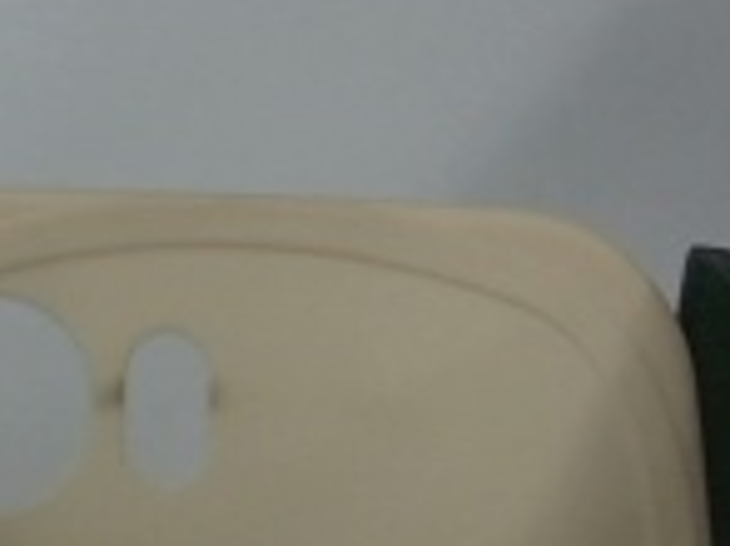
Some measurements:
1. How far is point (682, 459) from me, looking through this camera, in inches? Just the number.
3.6
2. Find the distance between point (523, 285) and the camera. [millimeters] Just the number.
91
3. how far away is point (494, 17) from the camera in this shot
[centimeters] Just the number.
29.0
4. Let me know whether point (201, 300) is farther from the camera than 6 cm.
yep
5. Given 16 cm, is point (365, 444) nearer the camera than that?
yep
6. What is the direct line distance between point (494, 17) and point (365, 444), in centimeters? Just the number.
22.2
